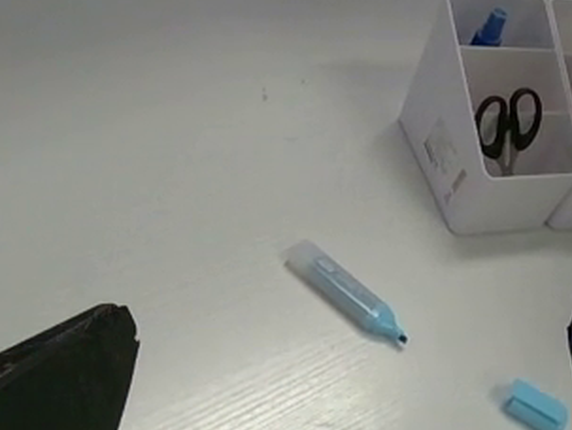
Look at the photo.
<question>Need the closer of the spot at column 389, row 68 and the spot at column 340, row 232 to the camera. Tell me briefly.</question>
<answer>The spot at column 340, row 232 is in front.</answer>
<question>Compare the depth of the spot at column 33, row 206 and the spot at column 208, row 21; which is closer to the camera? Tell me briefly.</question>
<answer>It looks like the spot at column 33, row 206 is nearer.</answer>
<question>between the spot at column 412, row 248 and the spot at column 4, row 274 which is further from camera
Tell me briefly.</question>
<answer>Probably the spot at column 412, row 248.</answer>
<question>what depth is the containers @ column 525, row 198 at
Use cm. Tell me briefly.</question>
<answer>The camera is 56.0 cm from the containers @ column 525, row 198.</answer>
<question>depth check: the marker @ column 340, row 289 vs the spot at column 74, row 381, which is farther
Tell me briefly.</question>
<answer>It's the marker @ column 340, row 289.</answer>
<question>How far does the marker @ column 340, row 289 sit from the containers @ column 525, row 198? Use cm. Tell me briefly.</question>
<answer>I'd say 17.0 cm.</answer>
